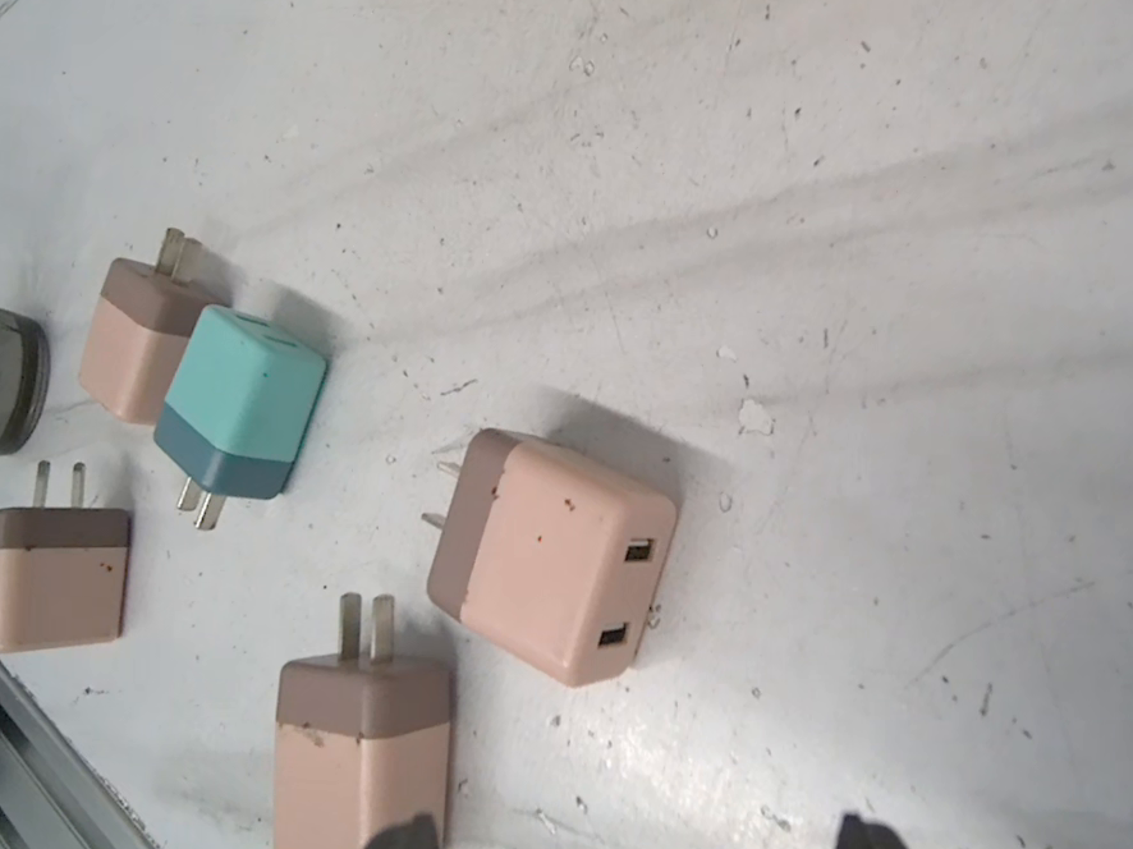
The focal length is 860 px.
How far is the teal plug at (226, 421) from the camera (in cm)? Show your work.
Actual size: about 4.4 cm
Edge pixels: (165, 397), (298, 450)
Size in the image = sqrt((298 - 165)^2 + (450 - 397)^2) = 143 px
Depth = focal length * actual size / size in the image = 860 * 4.4 / 143 = 26.5 cm
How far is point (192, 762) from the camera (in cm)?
27.9
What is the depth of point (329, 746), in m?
0.208
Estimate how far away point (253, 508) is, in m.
0.283
